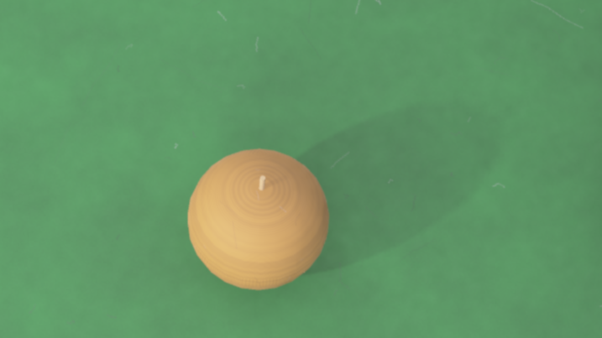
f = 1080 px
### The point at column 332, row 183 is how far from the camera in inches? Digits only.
23.7

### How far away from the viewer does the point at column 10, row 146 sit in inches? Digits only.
23.5

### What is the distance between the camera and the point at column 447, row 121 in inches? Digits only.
24.7

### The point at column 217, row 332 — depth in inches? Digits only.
21.7

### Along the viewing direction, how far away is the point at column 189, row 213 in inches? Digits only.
21.2

